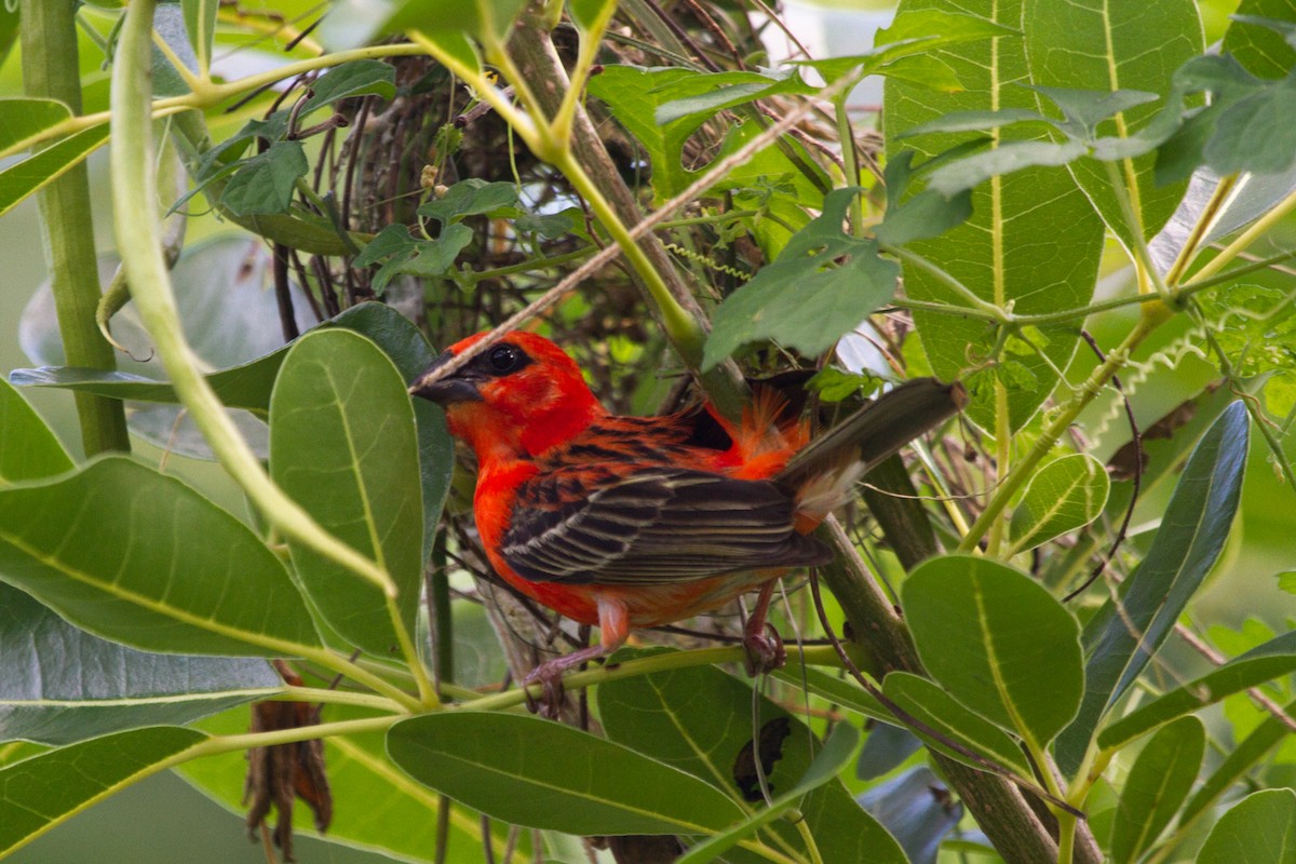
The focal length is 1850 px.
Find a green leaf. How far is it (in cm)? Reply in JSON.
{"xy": [267, 369], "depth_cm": 36.4}
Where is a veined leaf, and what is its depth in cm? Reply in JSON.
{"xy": [1160, 578], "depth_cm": 35.7}
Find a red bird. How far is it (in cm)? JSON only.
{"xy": [650, 491], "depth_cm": 41.2}
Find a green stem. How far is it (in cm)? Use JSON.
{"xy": [1054, 432], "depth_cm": 33.7}
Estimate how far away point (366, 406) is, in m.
0.328
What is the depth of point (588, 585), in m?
0.414
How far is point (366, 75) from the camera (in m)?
0.357
